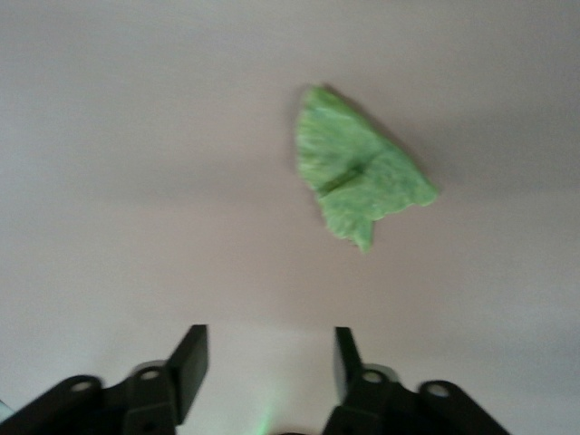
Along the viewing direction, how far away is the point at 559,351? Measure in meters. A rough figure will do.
0.34 m

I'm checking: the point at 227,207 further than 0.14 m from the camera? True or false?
true

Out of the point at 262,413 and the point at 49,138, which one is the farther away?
the point at 262,413

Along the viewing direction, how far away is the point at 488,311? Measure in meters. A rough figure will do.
0.33 m

